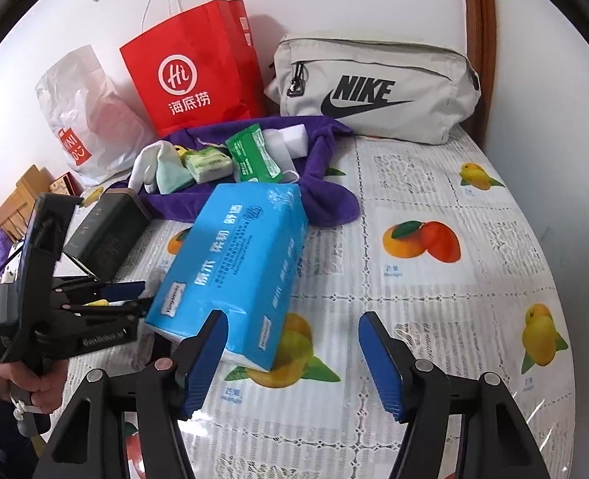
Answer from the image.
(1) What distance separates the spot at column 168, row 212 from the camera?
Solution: about 30.1 centimetres
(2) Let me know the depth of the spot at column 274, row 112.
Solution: about 49.6 centimetres
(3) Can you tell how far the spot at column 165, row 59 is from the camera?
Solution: about 31.8 centimetres
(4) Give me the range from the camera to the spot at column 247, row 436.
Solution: about 13.7 centimetres
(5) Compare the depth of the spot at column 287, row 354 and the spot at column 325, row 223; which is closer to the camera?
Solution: the spot at column 287, row 354
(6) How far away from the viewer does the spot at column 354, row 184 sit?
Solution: about 29.5 centimetres
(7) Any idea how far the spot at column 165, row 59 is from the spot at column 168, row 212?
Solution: about 29.7 centimetres
